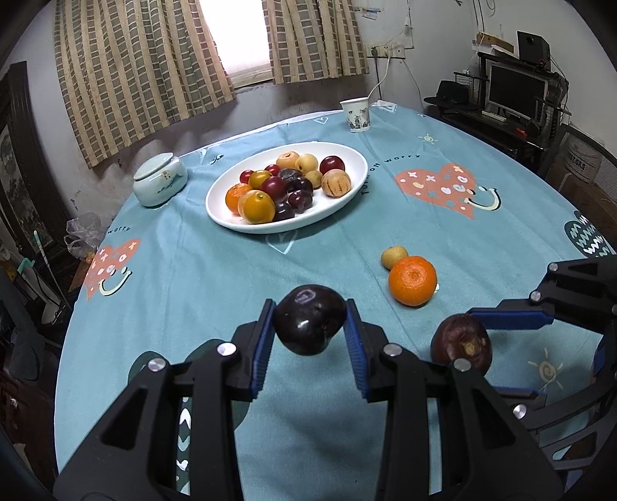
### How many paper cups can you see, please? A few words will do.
One paper cup.

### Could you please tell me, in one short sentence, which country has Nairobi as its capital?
Nairobi is the capital of Kenya.

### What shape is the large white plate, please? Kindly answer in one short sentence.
The large white plate is oval.

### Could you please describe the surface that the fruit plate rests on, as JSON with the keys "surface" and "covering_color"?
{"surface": "table covered with a patterned cloth", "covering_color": "blue"}

### distance camera the white oval plate at (349, 195)
Give it in cm. Digits only.
27.6

### Quick sanity check: the small yellow fruit at (394, 257) more than 9 centimetres out from the camera?
Yes

